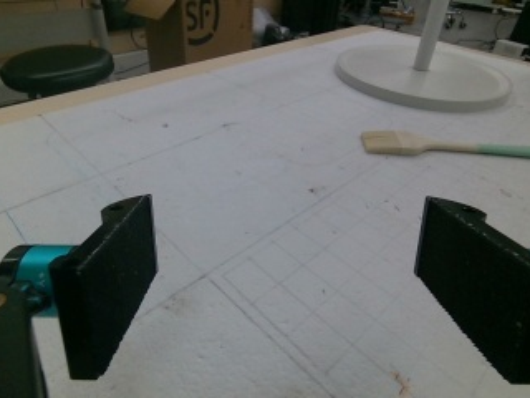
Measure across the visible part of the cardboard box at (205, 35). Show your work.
Actual size ≈ 54.9 cm
Endpoints: (146, 35), (250, 35)
Size in the image = 250 − 146 = 104 px
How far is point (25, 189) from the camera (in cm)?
24.8
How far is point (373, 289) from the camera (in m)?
0.193
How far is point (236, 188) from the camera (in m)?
0.259
